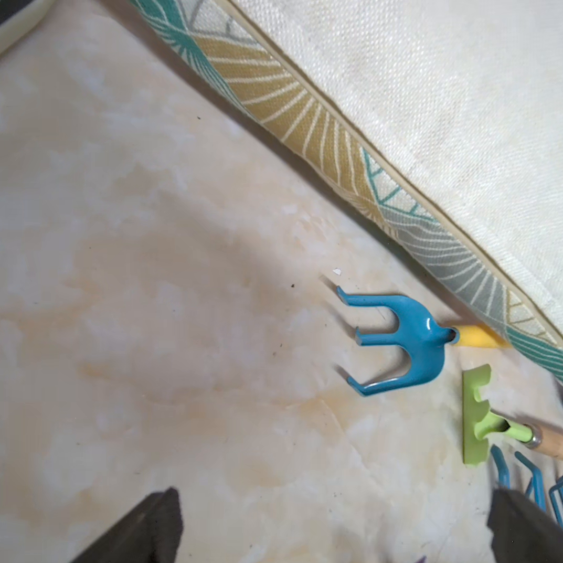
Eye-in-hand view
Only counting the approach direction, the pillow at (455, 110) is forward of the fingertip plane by 135 mm.
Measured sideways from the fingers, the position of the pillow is 60 mm right.
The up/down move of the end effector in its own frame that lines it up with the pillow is 91 mm up.
